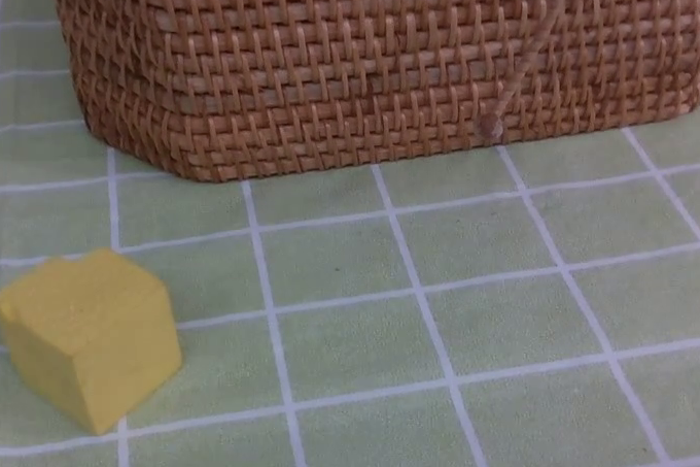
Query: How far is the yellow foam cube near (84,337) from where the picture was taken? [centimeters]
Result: 24.2 centimeters
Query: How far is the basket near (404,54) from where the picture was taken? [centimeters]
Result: 31.1 centimeters
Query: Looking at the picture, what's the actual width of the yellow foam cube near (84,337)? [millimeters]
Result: 50 millimeters
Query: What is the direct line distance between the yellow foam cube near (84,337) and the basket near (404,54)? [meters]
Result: 0.149 meters
